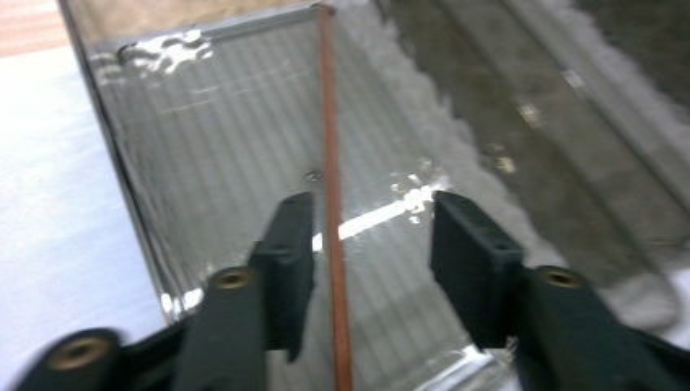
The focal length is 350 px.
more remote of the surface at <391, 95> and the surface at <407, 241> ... surface at <391, 95>
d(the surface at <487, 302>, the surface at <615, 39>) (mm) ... 301
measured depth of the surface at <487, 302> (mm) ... 74
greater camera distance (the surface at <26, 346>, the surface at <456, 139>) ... surface at <456, 139>
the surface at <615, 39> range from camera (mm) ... 270
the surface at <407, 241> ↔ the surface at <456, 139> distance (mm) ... 64
